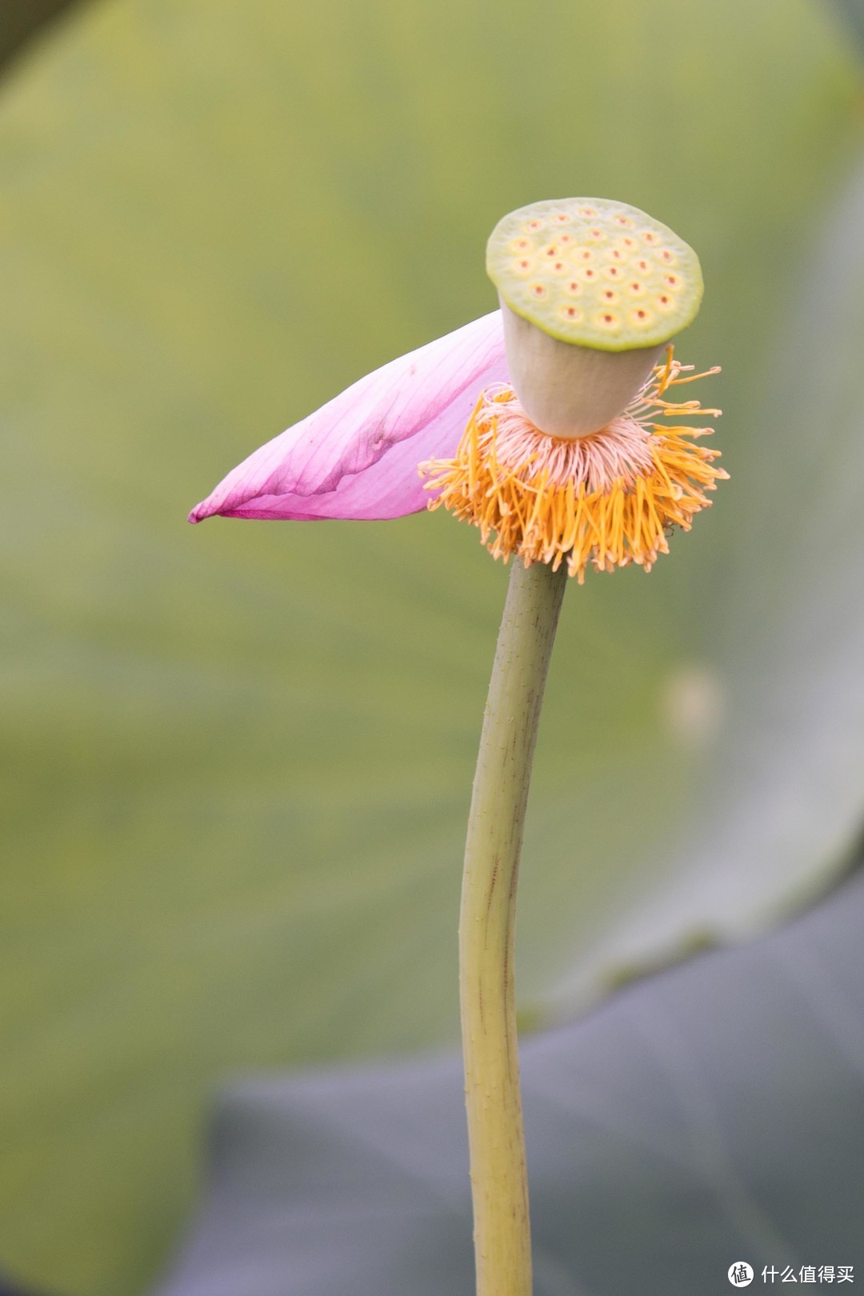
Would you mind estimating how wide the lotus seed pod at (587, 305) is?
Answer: Around 42 mm across.
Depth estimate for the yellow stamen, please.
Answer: It's about 341 mm away.
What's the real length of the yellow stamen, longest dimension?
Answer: Roughly 55 mm at its longest.
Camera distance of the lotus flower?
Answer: Around 351 mm.
